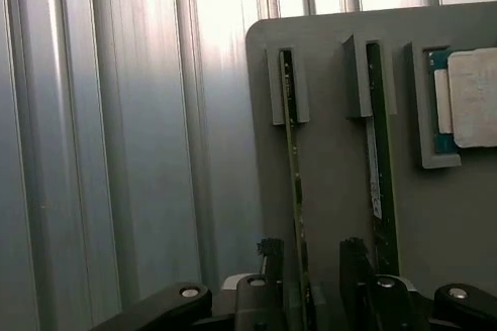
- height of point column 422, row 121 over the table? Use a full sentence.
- Measured up from the table, point column 422, row 121 is at 1.8 cm.
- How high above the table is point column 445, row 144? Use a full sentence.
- Relative to the table, the height of point column 445, row 144 is 1.9 cm.
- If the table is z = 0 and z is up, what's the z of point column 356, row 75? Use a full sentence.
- Point column 356, row 75 is 2.8 cm above the table.
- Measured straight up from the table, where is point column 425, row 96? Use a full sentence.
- Measured up from the table, point column 425, row 96 is at 1.9 cm.
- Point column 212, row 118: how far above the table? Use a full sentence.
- Measured up from the table, point column 212, row 118 is at 0.0 cm.
